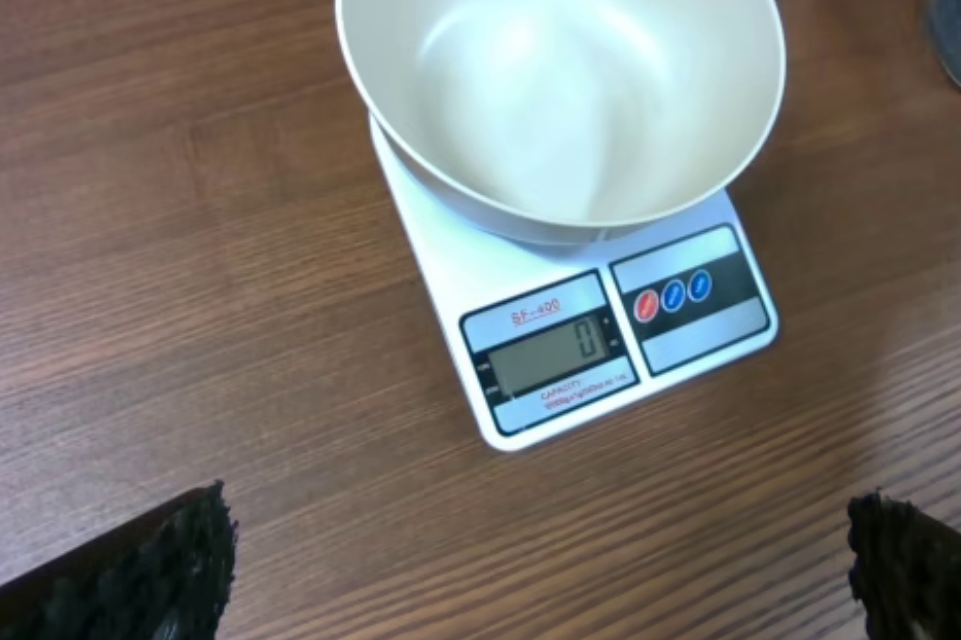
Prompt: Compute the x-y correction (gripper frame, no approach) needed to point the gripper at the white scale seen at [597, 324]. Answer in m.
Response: right: 0.018 m, then down: 0.072 m

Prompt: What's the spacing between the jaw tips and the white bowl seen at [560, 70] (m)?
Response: 0.253 m

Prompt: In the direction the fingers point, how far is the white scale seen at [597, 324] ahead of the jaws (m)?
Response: 0.192 m

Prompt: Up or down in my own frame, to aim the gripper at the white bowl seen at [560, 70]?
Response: up

